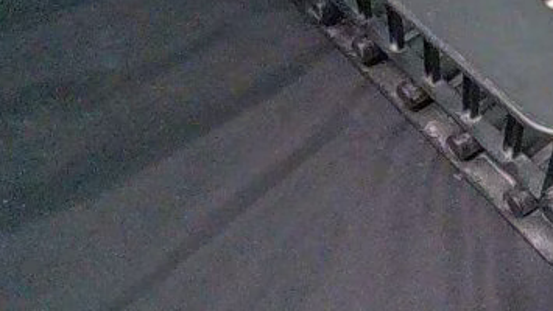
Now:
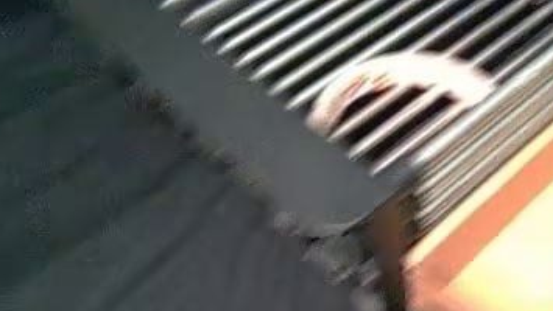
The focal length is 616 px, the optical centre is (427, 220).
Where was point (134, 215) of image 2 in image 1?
[265, 107]
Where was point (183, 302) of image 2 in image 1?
[319, 210]
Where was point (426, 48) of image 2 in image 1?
out of view
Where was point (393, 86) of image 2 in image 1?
out of view
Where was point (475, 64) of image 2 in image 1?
out of view
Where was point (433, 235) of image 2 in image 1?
out of view
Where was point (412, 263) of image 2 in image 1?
out of view
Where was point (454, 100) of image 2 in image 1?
out of view
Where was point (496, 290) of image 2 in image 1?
out of view
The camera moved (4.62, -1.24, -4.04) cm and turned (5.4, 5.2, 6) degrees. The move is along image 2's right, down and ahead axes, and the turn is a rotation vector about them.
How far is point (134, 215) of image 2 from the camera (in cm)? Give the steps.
Same point in image 1: (265, 107)
Lens distortion: small
Corrected for the turn = (265, 107) rotated by (-5.4, -5.2, -6) degrees = (198, 184)
Parallax in x = 198 - 134 = 64 px
Pixels from centre = 198 - 427 = -229 px
Depth = (focal length * move right - pixels from centre * move ahead) / parallax = (616 * 4.62 - (-229) * (-4.04)) / 64 = (2845.92 - 925.16) / 64 = 1920.76 / 64 = 30.0 cm
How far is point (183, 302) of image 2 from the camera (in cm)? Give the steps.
Same point in image 1: (319, 210)
Lens distortion: small
Corrected for the turn = (319, 210) rotated by (-5.4, -5.2, -6) degrees = (262, 283)
Parallax in x = 262 - 183 = 79 px
Pixels from centre = 262 - 427 = -165 px
Depth = (focal length * move right - pixels from centre * move ahead) / parallax = (616 * 4.62 - (-165) * (-4.04)) / 79 = (2845.92 - 666.6) / 79 = 2179.32 / 79 = 27.6 cm
